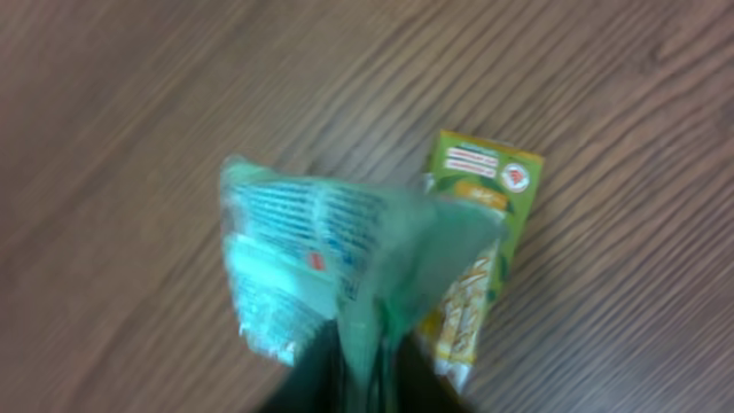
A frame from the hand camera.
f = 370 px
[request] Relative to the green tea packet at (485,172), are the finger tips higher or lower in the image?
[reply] lower
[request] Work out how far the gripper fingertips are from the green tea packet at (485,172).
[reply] roughly 4.9 in
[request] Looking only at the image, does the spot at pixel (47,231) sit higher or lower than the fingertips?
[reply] higher
